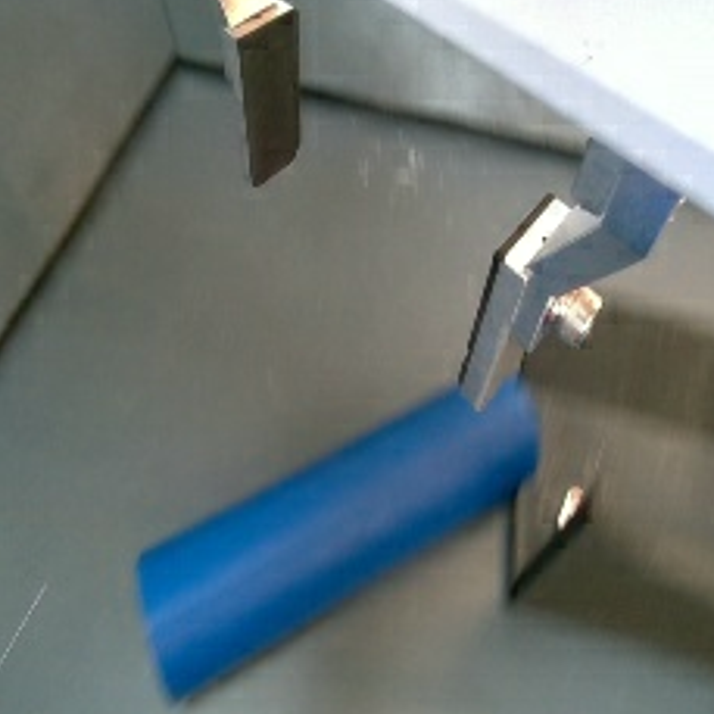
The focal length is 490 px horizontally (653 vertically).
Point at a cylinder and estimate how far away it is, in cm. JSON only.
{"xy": [222, 590], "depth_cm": 15.8}
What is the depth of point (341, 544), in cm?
16.7
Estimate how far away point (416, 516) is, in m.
0.175
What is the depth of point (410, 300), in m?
0.263
